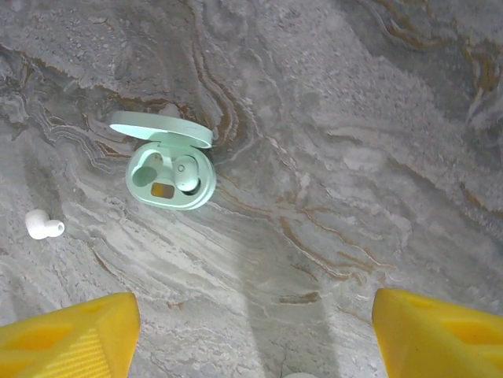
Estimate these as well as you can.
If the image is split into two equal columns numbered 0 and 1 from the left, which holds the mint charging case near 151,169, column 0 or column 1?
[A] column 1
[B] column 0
B
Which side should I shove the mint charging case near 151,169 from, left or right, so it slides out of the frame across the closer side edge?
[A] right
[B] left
A
